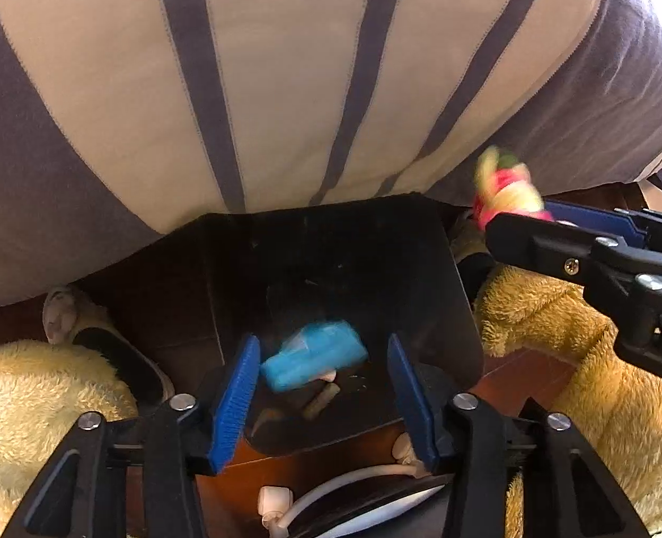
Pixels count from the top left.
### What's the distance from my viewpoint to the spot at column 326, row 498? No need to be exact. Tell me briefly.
Approximately 32 cm.

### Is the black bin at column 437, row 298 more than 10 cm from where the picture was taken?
yes

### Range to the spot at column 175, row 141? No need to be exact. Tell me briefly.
Maybe 10 cm.

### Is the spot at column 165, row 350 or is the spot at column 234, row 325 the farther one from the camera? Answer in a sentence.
The spot at column 165, row 350 is the farther one.

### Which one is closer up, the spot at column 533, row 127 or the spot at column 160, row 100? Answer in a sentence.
That would be the spot at column 160, row 100.

